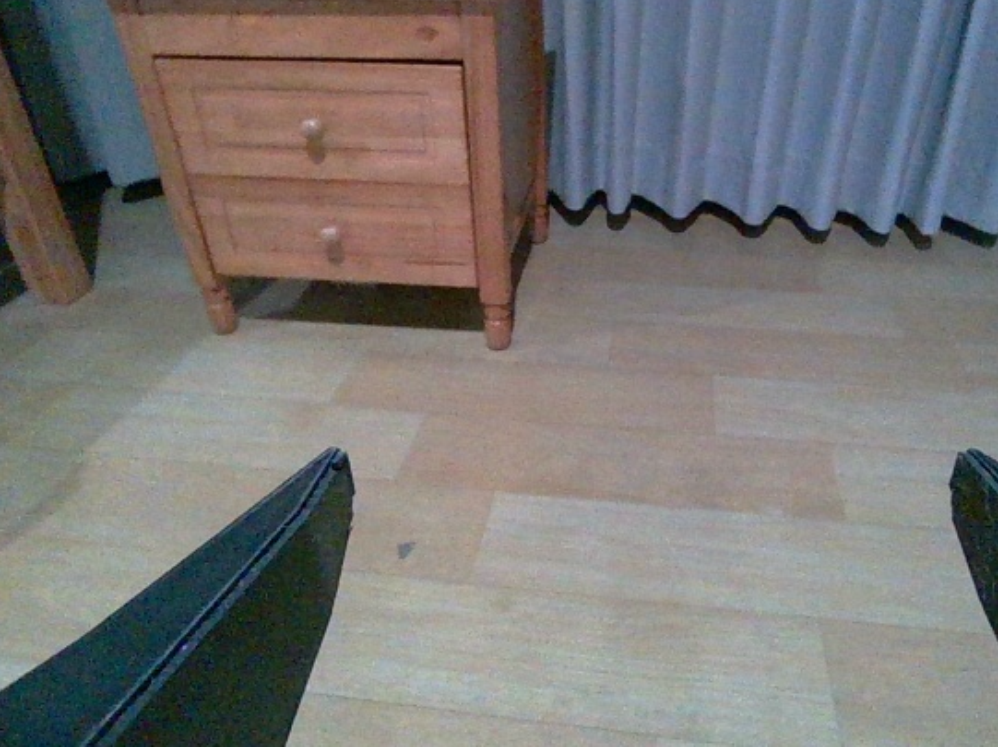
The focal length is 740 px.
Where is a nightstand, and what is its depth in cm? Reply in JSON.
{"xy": [342, 96], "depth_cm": 84.6}
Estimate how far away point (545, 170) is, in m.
1.116
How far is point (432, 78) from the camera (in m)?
0.825
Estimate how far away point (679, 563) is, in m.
0.750
